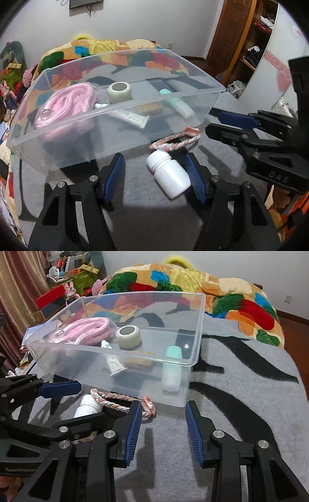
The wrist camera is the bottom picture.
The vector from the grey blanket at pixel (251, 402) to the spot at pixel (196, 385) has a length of 7.2 centimetres.
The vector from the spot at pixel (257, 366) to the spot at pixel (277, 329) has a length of 38.9 centimetres.
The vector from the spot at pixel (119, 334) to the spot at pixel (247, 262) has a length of 163.6 centimetres.
